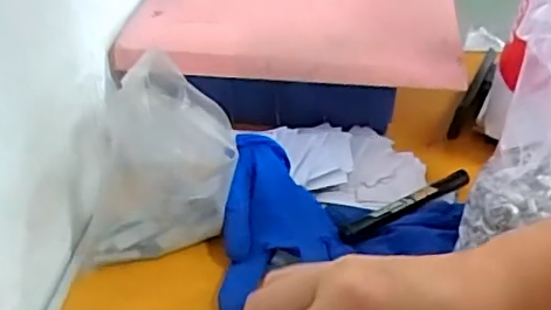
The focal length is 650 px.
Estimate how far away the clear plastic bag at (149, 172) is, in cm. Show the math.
Opposite edges: (156, 51), (115, 263)
Real size ≈ 17.3 cm
Size in the image = √((156 - 115)² + (263 - 51)²) = 216 px
Distance = focal length · real size / size in the image = 650 · 17.3 / 216 = 52.1 cm
